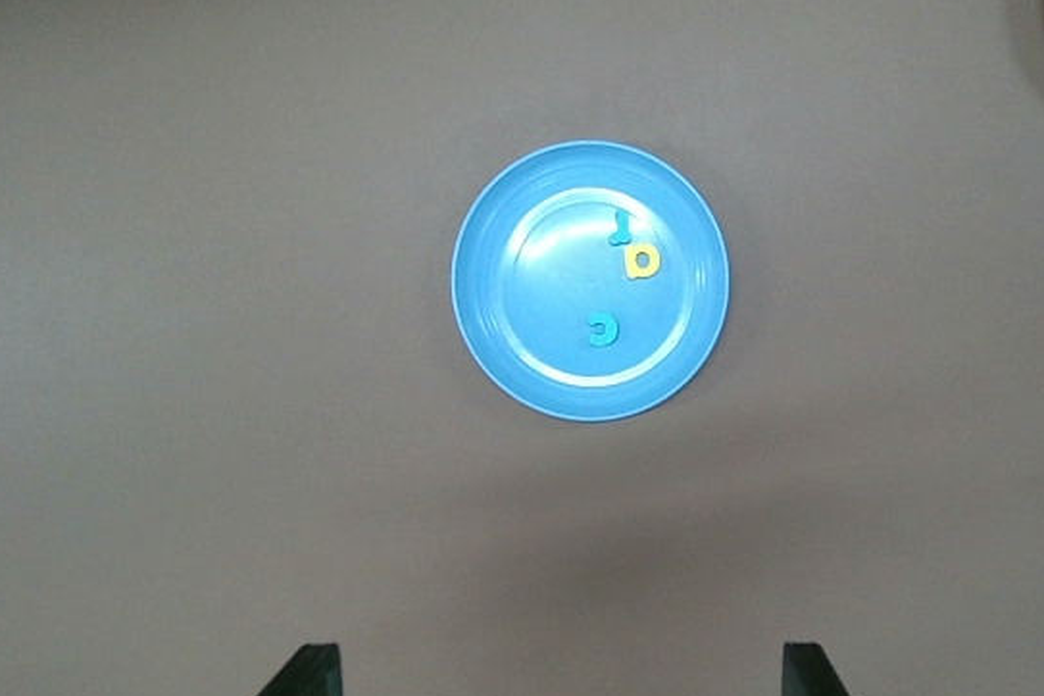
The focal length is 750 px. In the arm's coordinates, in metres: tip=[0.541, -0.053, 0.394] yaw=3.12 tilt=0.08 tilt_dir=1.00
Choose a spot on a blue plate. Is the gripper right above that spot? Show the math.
Blue plate: at (591, 268)
Where the gripper would land: (619, 380)
Gap right in the image ≈ -0.020 m
Gap up in the image ≈ 0.082 m
Image right, in the arm's axes = (cos(yaw), sin(yaw)) = (cos(3.12), sin(3.12)) = (-1.000, 0.022)
Image up, in the arm's axes = (-sin(yaw), cos(yaw)) = (-0.022, -1.000)
Move = gap right · image right + gap up · image up = -0.020 · (-1.000, 0.022) + 0.082 · (-0.022, -1.000) = (0.018, -0.082) m
New position = tip + move = (0.541, -0.053) + (0.018, -0.082) = (0.559, -0.135) m
Distance to move = √(0.018² + (-0.082)²) = 0.084 m
Lined up (within 0.02 m)? 0.084 ≥ 0.02, so no
